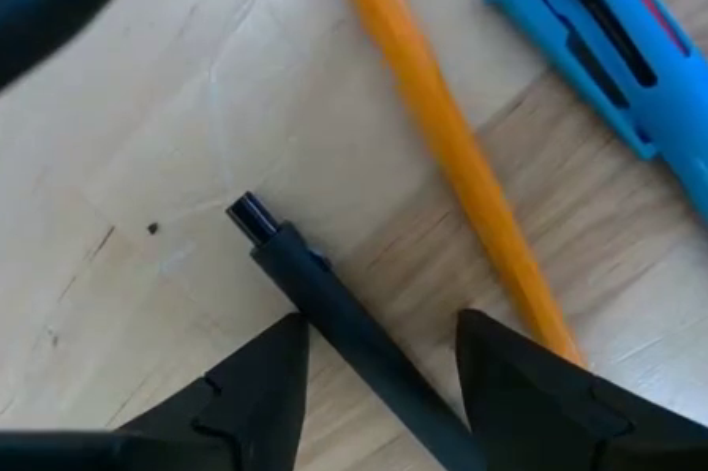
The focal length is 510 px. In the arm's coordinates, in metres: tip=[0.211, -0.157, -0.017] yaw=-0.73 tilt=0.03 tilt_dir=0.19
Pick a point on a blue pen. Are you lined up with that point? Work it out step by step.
Blue pen: pixel (582, 7)
Where the gripper would land: (385, 338)
Offset right in the picture ≈ 0.030 m
Offset up in the picture ≈ 0.064 m
Picture right, in the arm's axes = (cos(yaw), sin(yaw)) = (cos(-0.73), sin(-0.73)) = (0.745, -0.667)
Picture up, in the arm's axes = (-sin(yaw), cos(yaw)) = (0.667, 0.745)
Move = offset right × picture right + offset up × picture up = 0.030 × (0.745, -0.667) + 0.064 × (0.667, 0.745) = (0.065, 0.028) m
Target = tip + move = (0.211, -0.157) + (0.065, 0.028) = (0.276, -0.129) m
Length of the move = √(0.065² + 0.028²) = 0.071 m
Lined up (within 0.02 m)? 0.071 ≥ 0.02, so no
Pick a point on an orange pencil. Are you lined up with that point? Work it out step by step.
Orange pencil: pixel (473, 177)
Where the gripper would land: (385, 338)
Offset right in the picture ≈ 0.014 m
Offset up in the picture ≈ 0.035 m
Picture right, in the arm's axes = (cos(yaw), sin(yaw)) = (cos(-0.73), sin(-0.73)) = (0.745, -0.667)
Picture up, in the arm's axes = (-sin(yaw), cos(yaw)) = (0.667, 0.745)
Move = offset right × picture right + offset up × picture up = 0.014 × (0.745, -0.667) + 0.035 × (0.667, 0.745) = (0.034, 0.017) m
Target = tip + move = (0.211, -0.157) + (0.034, 0.017) = (0.245, -0.140) m
Length of the move = √(0.034² + 0.017²) = 0.038 m
Lined up (within 0.02 m)? 0.038 ≥ 0.02, so no
